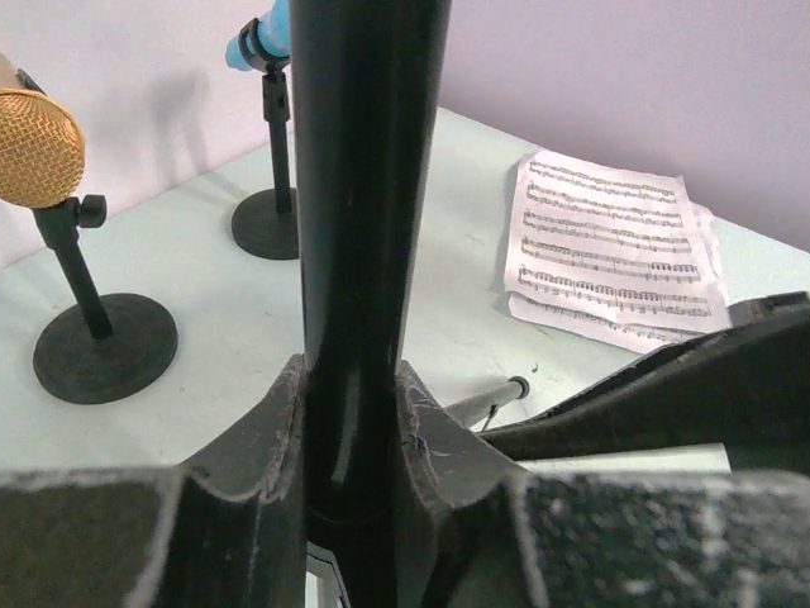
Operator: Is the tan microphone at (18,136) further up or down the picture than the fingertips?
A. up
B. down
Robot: A.
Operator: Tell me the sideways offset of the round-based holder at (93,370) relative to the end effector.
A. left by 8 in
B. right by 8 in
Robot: A.
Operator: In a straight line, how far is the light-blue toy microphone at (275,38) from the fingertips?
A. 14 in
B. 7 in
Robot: A.
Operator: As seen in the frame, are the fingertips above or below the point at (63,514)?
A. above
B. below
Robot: A.
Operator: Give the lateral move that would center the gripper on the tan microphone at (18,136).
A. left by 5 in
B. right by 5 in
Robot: A.
